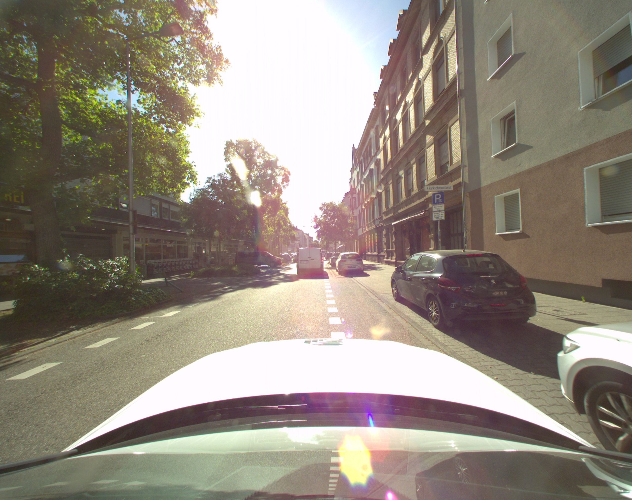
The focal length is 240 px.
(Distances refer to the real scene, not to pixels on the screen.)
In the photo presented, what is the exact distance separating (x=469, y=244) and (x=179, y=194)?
43.6 feet

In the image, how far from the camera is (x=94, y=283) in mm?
6543

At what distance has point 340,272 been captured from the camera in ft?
53.1

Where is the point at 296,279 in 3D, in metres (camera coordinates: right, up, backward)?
(-1.34, -1.70, -13.40)

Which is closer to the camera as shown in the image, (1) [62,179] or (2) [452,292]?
(2) [452,292]

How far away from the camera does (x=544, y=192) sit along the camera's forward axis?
6.75 metres

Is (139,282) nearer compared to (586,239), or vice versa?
(586,239)

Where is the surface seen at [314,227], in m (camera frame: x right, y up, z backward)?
(-0.74, 2.68, -30.69)

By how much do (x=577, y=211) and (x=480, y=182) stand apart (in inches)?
153

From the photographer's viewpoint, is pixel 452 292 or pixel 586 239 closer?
pixel 452 292

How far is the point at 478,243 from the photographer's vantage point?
960 centimetres

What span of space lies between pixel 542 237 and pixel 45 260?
14.7 m

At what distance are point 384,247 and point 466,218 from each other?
1453cm

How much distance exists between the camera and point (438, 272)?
182 inches

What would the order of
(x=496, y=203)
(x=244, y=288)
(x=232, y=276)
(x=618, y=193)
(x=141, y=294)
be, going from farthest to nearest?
1. (x=232, y=276)
2. (x=244, y=288)
3. (x=496, y=203)
4. (x=141, y=294)
5. (x=618, y=193)

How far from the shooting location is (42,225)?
7.05m

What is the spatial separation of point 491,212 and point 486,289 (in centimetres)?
628

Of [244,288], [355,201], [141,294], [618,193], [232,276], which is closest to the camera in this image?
[618,193]

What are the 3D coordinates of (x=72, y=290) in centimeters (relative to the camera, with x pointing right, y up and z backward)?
(-660, -111, -629)

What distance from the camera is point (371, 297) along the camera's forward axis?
7.78 meters

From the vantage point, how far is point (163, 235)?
22.0 meters

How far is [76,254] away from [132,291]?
1.80 metres

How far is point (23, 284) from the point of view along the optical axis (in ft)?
20.2
